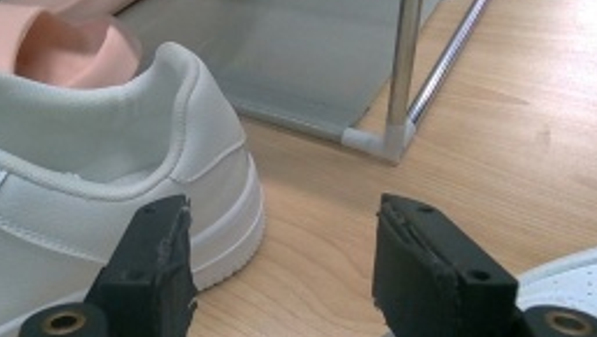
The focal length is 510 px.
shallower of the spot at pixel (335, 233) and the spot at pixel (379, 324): spot at pixel (379, 324)
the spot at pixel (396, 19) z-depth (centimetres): 39.7
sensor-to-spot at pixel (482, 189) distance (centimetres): 27.9
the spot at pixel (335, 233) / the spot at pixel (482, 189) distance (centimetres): 8.2
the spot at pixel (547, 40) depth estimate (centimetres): 37.3
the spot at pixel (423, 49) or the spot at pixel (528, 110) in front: spot at pixel (528, 110)
